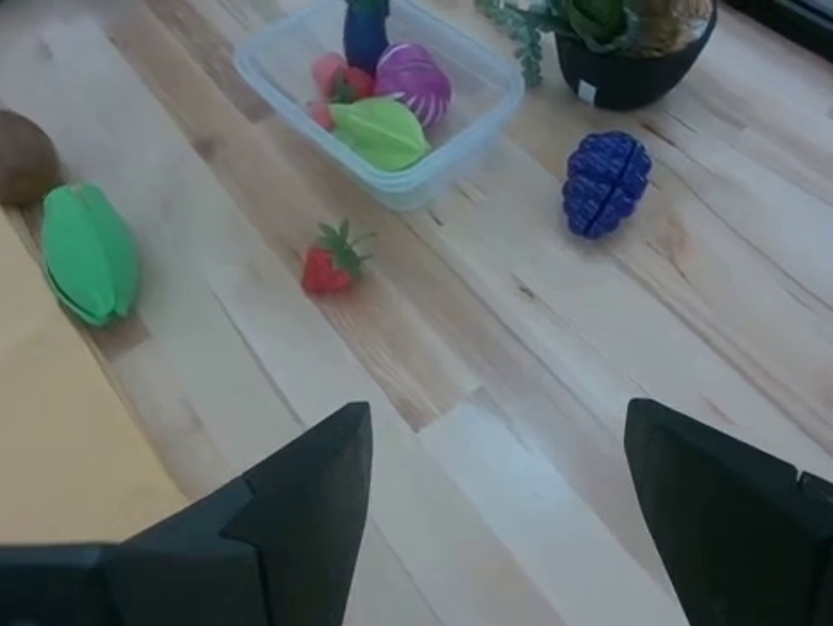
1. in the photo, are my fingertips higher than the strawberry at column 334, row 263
no
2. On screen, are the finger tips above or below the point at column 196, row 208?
below
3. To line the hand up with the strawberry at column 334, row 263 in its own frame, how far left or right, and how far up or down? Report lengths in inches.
3 inches left / 1 inch down
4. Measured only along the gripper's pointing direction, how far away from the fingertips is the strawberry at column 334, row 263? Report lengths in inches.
9 inches
